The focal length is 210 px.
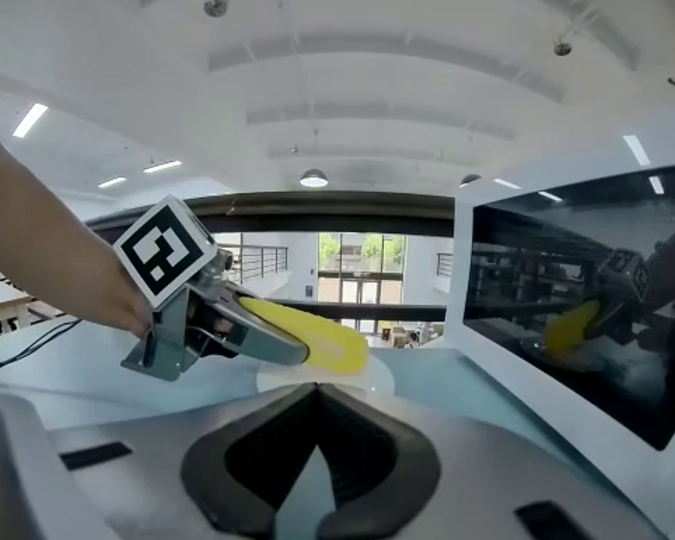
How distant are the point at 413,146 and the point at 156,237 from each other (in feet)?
18.547

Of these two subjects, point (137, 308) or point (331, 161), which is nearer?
point (137, 308)

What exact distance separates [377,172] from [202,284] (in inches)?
260.08

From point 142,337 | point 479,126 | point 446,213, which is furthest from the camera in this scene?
point 479,126

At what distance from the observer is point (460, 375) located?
24.3 centimetres

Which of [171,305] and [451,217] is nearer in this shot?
[171,305]

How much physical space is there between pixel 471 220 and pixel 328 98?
426.4cm

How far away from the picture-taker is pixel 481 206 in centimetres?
23.4

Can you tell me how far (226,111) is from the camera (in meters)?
2.996

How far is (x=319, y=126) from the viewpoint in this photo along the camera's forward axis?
154.37 inches

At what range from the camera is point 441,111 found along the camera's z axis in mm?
3355

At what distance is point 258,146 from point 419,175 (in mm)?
4517

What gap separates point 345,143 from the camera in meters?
4.570

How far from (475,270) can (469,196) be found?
3.88 inches

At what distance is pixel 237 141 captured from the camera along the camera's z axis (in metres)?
3.621

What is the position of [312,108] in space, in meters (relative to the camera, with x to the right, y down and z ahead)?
(-0.414, -3.038, 3.404)

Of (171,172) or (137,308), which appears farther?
(171,172)

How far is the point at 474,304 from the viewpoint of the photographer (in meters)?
0.245

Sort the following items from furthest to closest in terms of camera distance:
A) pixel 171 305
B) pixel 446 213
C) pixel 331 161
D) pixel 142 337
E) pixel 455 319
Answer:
pixel 331 161 > pixel 446 213 > pixel 455 319 > pixel 142 337 > pixel 171 305

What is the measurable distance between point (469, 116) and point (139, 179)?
24.850 feet

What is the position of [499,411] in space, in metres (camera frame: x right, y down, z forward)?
(0.173, 0.147, 0.168)

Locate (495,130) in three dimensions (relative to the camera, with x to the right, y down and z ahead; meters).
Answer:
(3.384, -2.954, 3.508)

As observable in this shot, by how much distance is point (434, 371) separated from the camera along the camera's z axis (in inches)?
10.14
